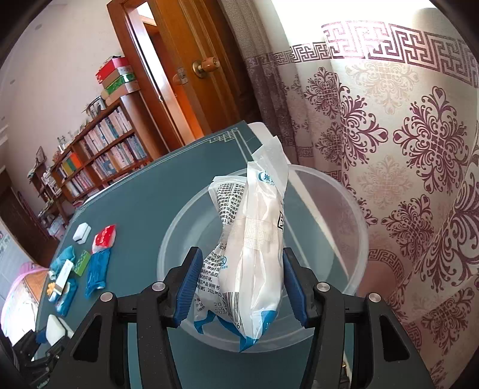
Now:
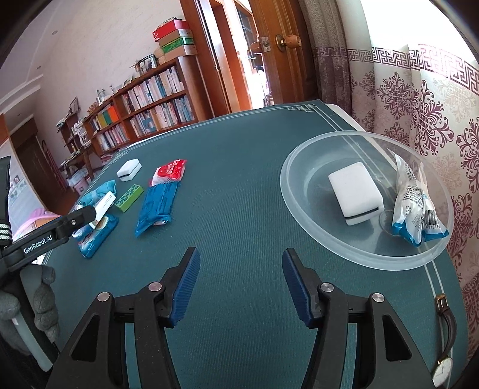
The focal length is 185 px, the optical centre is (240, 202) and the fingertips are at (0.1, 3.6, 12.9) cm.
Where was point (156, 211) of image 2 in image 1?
[93, 280]
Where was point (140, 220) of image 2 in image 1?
[87, 286]
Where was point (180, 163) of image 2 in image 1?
[111, 229]
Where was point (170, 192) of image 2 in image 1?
[104, 260]
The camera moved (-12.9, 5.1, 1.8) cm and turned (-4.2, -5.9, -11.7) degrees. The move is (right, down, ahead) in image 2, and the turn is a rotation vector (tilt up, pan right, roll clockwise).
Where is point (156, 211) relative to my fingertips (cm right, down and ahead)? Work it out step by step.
Same point in image 1: (93, 280)
Lens distortion: too large to triangulate
Depth ≈ 23.0 cm
Right of the camera ≈ -11.3 cm
Down from the camera ≈ 1.2 cm
Offset = (right, down, depth) - fingertips = (-11.3, 1.2, 23.0) - (0.1, 3.6, 12.9) = (-11.4, -2.4, 10.1) cm
Between the fingers? no
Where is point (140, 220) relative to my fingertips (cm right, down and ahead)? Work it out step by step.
Same point in image 1: (87, 286)
Lens distortion: too large to triangulate
Depth ≈ 23.1 cm
Right of the camera ≈ -13.9 cm
Down from the camera ≈ 2.5 cm
Offset = (right, down, depth) - fingertips = (-13.9, 2.5, 23.1) - (0.1, 3.6, 12.9) = (-14.0, -1.1, 10.2) cm
Between the fingers? no
